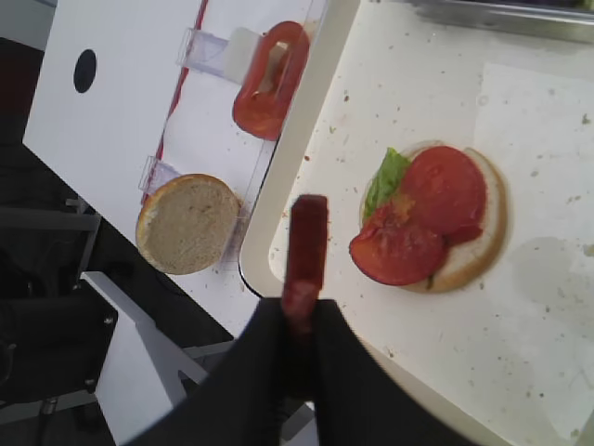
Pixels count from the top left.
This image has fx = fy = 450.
pixel x=545, y=208 z distance from camera:
0.25 m.
pixel x=187, y=199 distance from pixel x=472, y=163:
0.20 m.
distance from pixel x=555, y=266 to pixel x=301, y=131:
0.19 m.
pixel x=545, y=208 ↔ pixel x=207, y=286 distance:
0.28 m.
nearer the camera, pixel x=187, y=199 or pixel x=472, y=163:
Pixel x=472, y=163.
farther-by pixel x=168, y=89 vs pixel x=555, y=266:
0.24 m.
